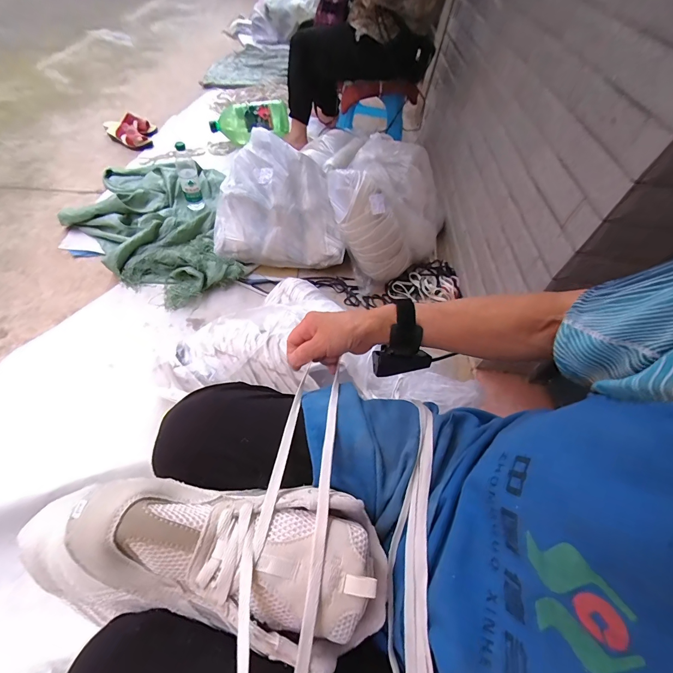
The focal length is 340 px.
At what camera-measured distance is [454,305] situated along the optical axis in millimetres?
369

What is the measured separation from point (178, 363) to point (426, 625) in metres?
0.640

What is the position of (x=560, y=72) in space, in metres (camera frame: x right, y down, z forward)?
(0.490, -0.577, 0.735)

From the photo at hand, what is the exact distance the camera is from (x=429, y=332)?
379mm

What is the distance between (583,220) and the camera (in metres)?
0.600

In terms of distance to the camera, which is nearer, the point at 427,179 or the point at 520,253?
the point at 520,253

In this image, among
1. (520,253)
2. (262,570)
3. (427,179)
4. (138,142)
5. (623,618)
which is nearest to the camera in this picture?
(623,618)

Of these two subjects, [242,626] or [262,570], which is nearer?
[242,626]

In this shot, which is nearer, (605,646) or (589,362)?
(605,646)

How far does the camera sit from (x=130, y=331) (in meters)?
0.919

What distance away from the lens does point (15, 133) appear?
1651mm

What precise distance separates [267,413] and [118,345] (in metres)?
0.766

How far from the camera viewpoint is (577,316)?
293 millimetres

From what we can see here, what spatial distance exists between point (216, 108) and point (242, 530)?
2372mm

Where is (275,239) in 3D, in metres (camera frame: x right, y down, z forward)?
(-0.185, -0.296, 1.022)

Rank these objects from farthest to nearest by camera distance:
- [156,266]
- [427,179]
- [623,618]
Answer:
1. [427,179]
2. [156,266]
3. [623,618]

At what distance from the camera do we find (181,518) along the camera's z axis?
0.225 meters

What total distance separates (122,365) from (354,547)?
0.845 meters

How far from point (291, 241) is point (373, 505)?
900mm

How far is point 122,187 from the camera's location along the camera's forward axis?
1.328m

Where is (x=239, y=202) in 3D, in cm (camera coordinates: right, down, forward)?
(-30.0, -41.5, 103.5)

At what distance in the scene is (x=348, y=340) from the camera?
15.02 inches

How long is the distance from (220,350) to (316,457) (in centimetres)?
50.7
